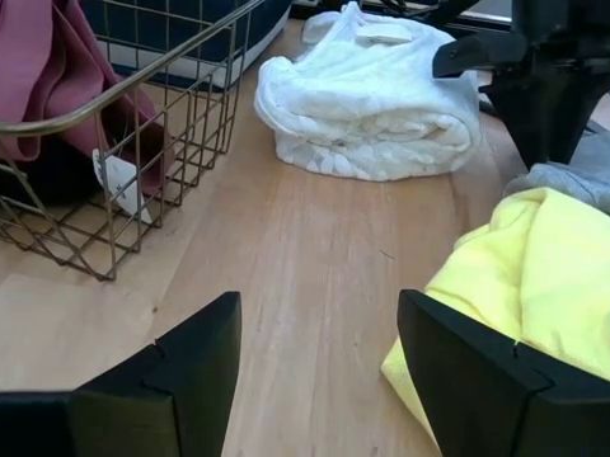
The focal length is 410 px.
Projected onto the approach axis, the distance from the fingertips to the yellow cloth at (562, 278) comes to 8.8 centimetres.
Taken left-right from the claw, the yellow cloth is located 13.1 centimetres right.
